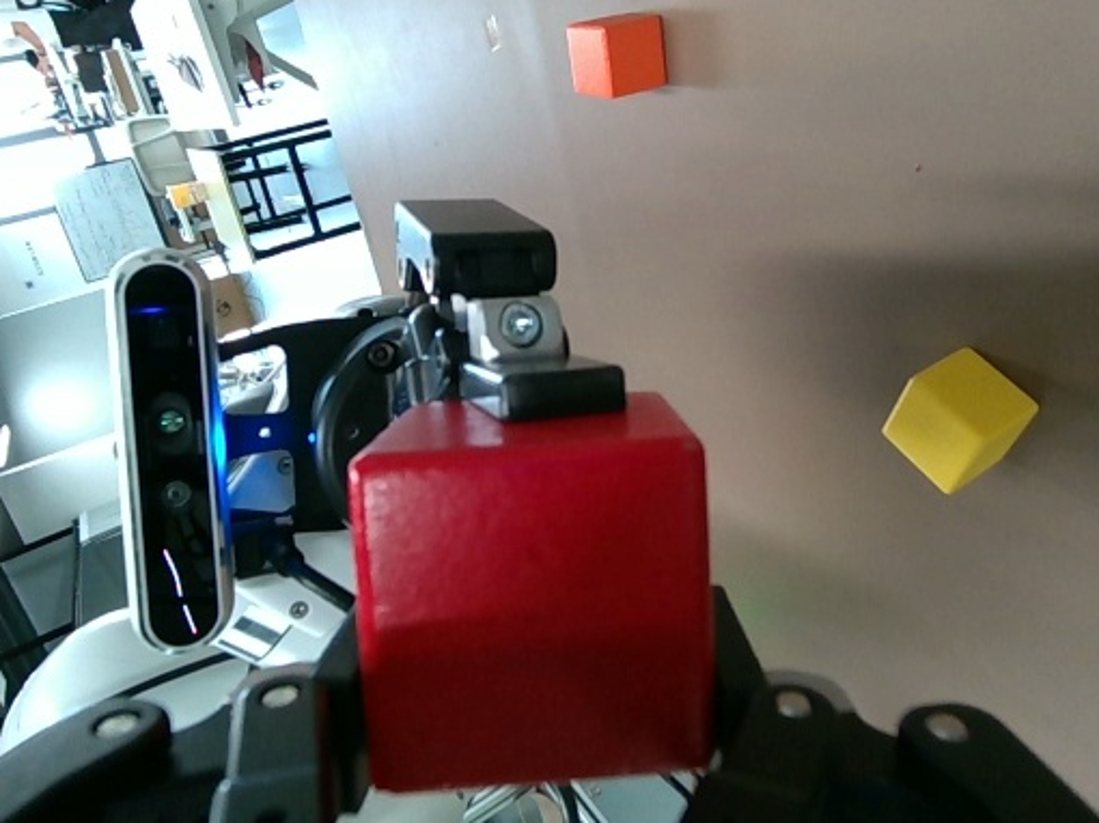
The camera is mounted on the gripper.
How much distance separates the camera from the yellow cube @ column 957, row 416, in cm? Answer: 41.0 cm.
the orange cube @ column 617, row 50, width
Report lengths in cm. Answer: It measures about 6.8 cm.
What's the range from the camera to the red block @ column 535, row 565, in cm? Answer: 12.0 cm or so.
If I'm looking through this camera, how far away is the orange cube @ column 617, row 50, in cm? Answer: Depth: 57.7 cm.
